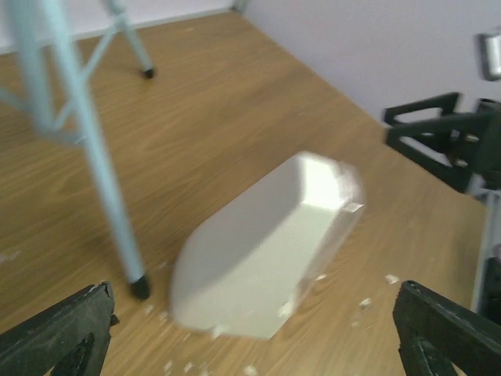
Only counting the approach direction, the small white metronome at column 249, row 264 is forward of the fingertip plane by 0.097 m.
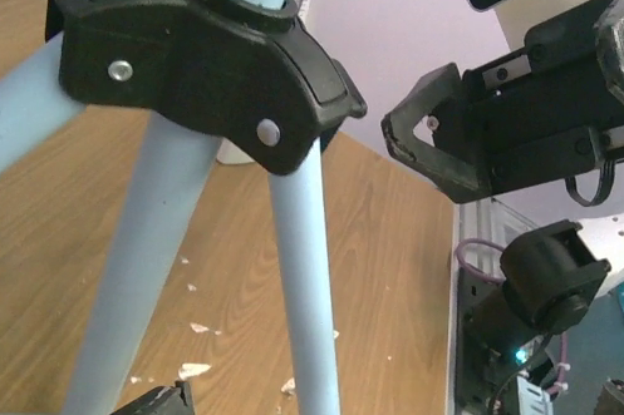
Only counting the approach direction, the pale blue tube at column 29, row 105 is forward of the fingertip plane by 0.031 m.
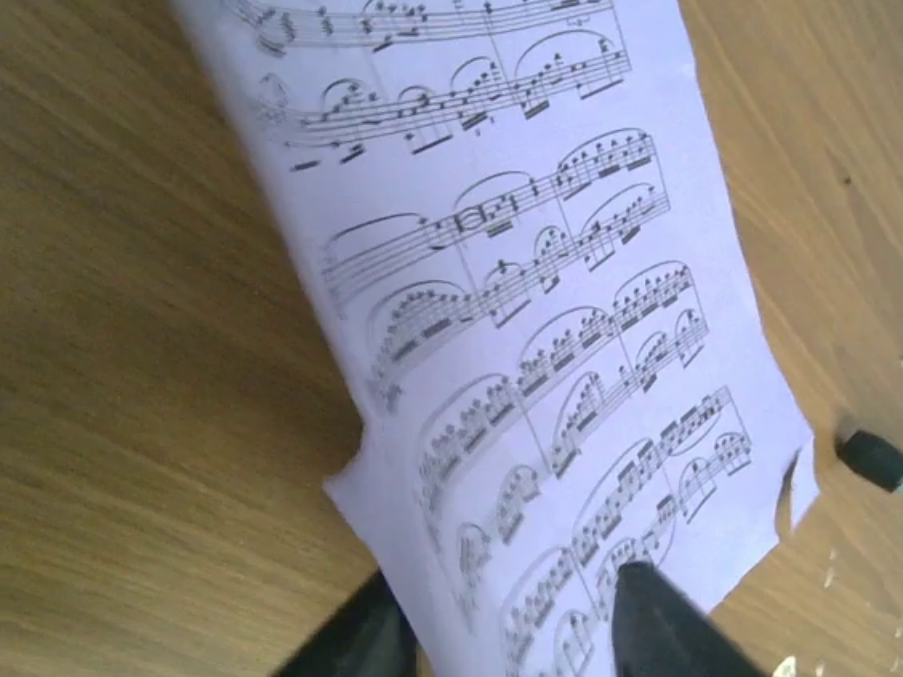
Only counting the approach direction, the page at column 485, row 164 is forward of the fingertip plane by 0.099 m.
